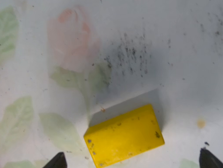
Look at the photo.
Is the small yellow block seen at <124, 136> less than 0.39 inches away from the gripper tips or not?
No.
